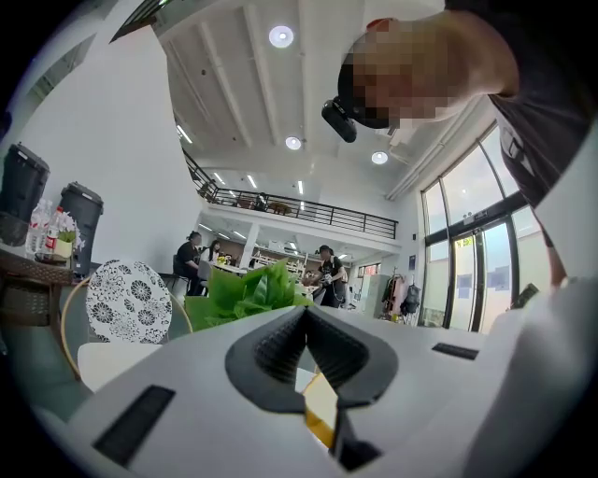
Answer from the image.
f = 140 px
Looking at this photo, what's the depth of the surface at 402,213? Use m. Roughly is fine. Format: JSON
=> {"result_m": 4.6}
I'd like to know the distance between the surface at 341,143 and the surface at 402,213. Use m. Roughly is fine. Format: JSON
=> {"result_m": 3.6}
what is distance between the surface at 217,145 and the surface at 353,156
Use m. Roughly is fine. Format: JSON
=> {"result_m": 6.6}
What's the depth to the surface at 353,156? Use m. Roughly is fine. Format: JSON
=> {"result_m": 5.2}
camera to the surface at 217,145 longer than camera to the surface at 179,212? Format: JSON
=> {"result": true}
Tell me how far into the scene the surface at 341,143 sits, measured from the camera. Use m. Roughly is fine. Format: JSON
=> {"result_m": 4.8}
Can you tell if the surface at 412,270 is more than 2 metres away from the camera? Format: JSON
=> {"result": true}
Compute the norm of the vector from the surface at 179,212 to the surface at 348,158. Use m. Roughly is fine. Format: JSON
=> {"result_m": 6.2}
